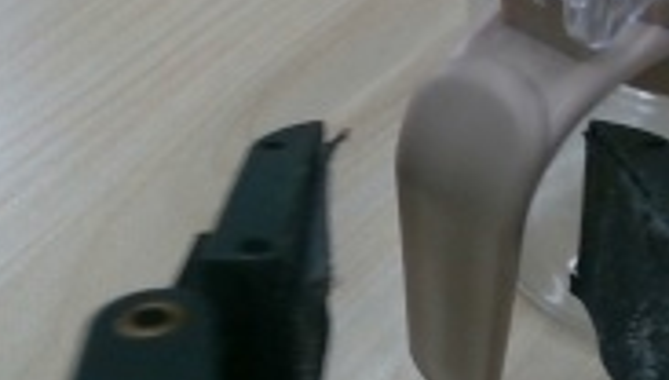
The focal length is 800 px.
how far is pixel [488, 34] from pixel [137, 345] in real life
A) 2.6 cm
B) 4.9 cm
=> B
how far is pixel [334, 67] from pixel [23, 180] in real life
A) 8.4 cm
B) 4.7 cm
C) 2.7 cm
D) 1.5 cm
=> A
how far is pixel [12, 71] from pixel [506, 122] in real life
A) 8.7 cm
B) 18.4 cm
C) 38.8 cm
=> B
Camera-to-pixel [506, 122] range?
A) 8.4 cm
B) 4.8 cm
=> A
